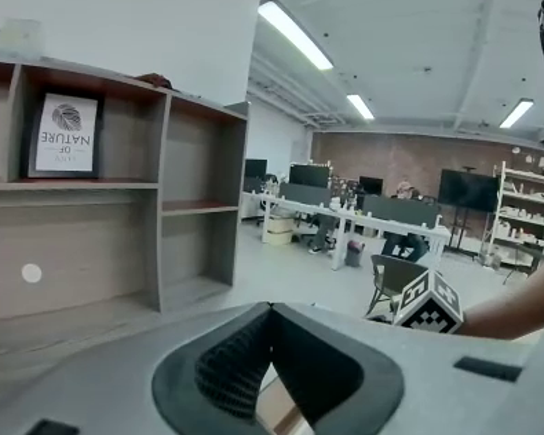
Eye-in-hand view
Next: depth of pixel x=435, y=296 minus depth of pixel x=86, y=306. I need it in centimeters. -21.3
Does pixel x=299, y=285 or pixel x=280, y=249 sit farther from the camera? pixel x=280, y=249
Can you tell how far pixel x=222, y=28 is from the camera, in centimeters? 54.1
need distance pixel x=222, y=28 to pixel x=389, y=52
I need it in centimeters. 263.7
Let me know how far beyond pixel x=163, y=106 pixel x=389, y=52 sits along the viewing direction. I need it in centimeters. 160.0
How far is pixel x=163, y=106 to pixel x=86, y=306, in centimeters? 55.2
